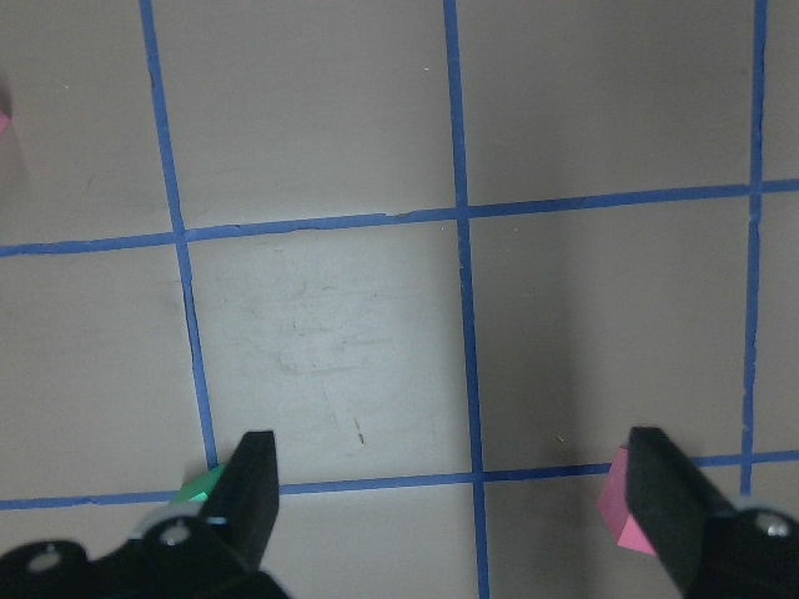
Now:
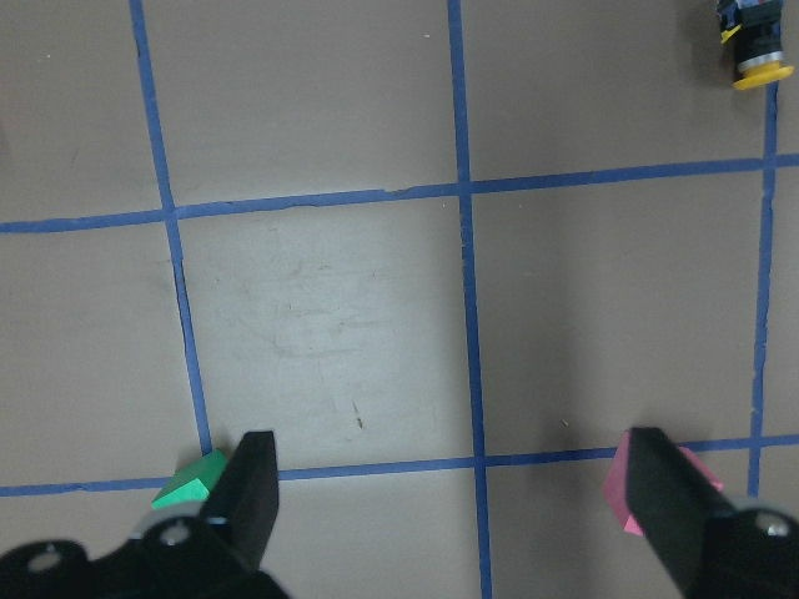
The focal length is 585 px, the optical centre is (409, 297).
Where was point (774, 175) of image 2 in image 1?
[760, 200]
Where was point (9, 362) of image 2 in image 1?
[23, 378]
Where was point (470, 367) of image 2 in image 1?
[468, 384]
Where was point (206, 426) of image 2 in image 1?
[212, 440]
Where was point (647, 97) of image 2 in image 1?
[637, 126]
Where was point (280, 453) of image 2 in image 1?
[282, 463]
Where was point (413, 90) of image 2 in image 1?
[414, 119]
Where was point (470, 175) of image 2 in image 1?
[467, 200]
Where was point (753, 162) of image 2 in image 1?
[740, 188]
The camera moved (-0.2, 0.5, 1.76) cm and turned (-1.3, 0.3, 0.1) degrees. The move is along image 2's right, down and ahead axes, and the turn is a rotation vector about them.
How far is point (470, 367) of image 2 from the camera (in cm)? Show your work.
In image 1: (468, 384)
Lens distortion: small
Corrected for the turn = (468, 384) rotated by (1.3, -0.3, -0.1) degrees = (465, 370)
Shift in x = 465 - 470 = -5 px, too small to triangulate
Estimated depth ≈ 49.6 cm
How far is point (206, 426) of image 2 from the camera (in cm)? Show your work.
In image 1: (212, 440)
Lens distortion: small
Corrected for the turn = (212, 440) rotated by (1.3, -0.3, -0.1) degrees = (210, 427)
Shift in x = 210 - 206 = 4 px, too small to triangulate
Estimated depth ≈ 51.0 cm
